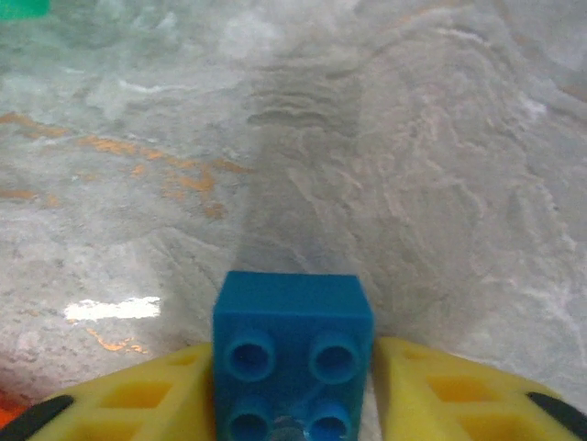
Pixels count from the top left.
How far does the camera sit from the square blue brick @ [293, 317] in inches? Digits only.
2.8
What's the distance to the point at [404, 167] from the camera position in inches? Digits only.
3.2
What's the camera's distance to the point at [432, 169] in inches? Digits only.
3.2
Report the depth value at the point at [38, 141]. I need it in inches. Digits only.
3.1
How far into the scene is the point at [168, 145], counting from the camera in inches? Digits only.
3.1
